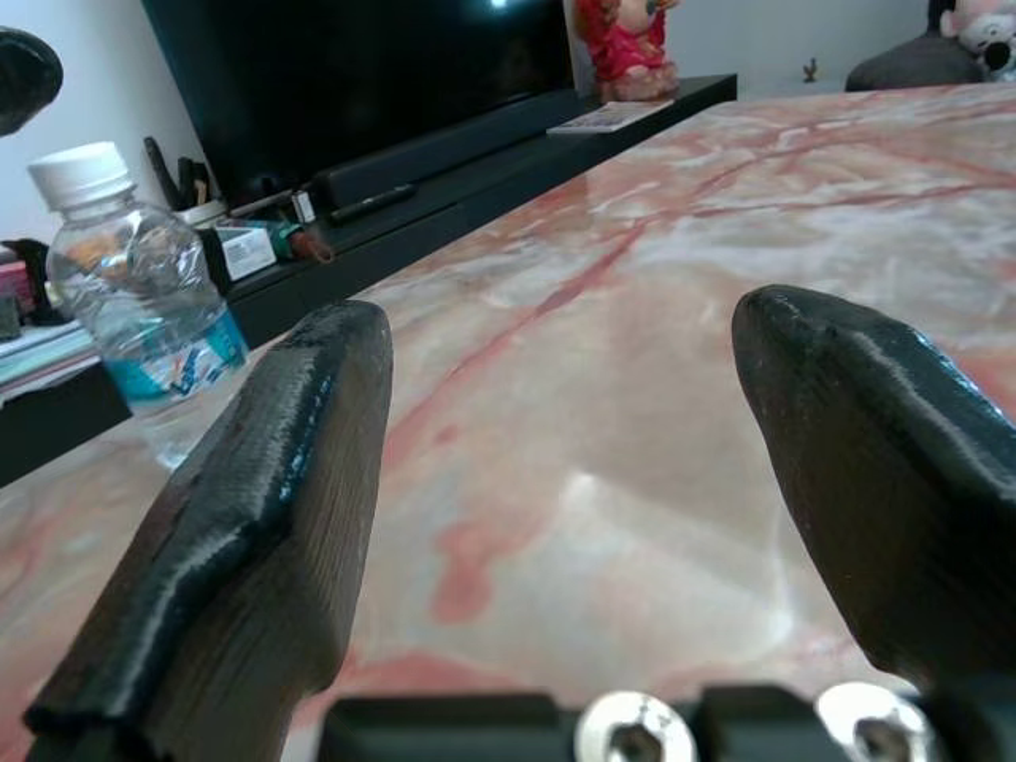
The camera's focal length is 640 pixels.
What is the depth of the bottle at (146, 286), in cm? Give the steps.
Physical size ≈ 5.2 cm
Opposite edges: (84, 327), (203, 251)
Apparent size = √((203 − 84)² + (327 − 251)²) = 141 px
Depth = focal length × physical size / apparent size = 640 × 5.2 / 141 = 23.6 cm
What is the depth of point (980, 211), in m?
0.366
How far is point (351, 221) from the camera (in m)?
1.028
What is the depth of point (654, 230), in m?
0.421
